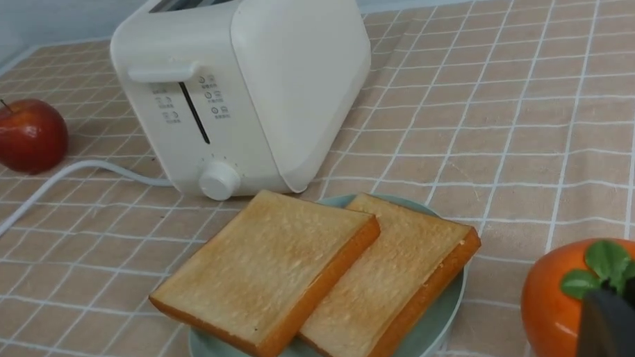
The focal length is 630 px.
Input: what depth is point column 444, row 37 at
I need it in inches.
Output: approximately 28.0 inches
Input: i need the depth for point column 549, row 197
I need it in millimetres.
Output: approximately 441 millimetres
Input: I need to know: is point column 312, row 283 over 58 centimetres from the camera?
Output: no
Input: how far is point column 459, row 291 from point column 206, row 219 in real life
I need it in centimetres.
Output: approximately 26.2 centimetres
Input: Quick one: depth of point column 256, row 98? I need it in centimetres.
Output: approximately 46.2 centimetres
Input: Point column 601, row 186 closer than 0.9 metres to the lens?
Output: yes
